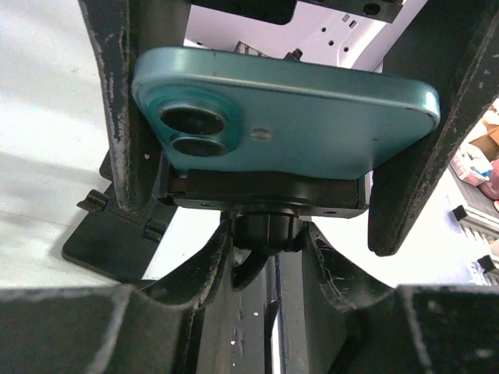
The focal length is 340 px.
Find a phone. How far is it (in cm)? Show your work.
Position in the image: (247, 113)
Endpoints: (139, 107), (420, 137)
Span in pixels = √((420 − 139)² + (137 − 107)²) = 283 px
Real span ≈ 7.0 cm
Depth = focal length × real span ÷ span in pixels = 340 × 7.0 ÷ 283 = 8.4 cm
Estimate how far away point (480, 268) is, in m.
0.63
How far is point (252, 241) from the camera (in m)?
0.12
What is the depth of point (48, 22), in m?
0.45
